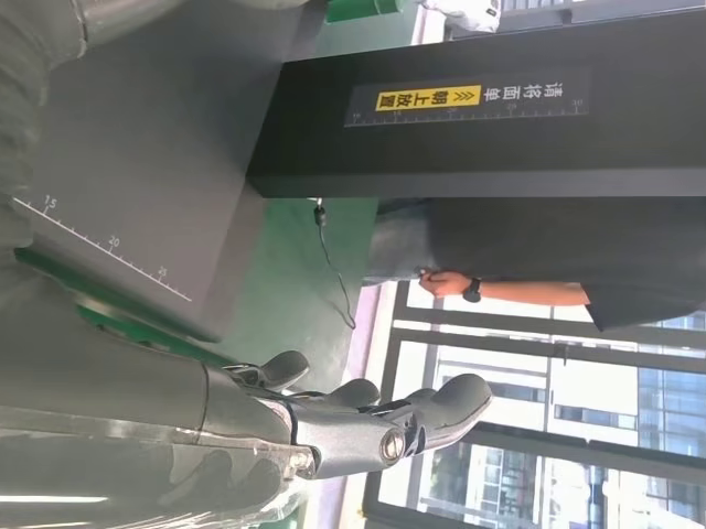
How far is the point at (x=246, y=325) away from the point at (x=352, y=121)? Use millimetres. 198
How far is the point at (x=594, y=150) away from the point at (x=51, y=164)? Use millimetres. 303
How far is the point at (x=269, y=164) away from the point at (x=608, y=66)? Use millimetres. 246
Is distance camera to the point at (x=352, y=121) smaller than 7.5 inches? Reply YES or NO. NO.
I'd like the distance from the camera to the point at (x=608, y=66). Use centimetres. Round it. 30
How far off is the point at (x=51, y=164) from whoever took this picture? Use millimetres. 246
